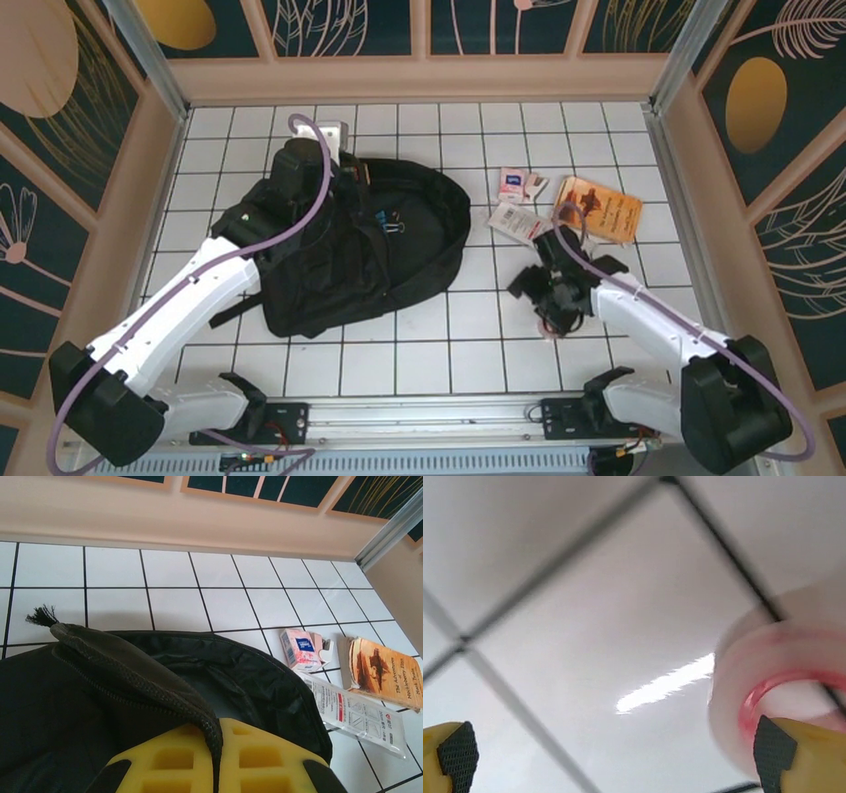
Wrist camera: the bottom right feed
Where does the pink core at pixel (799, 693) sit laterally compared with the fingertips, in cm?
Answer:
5.4 cm to the right
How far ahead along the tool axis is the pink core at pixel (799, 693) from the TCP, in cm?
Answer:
Around 1.5 cm
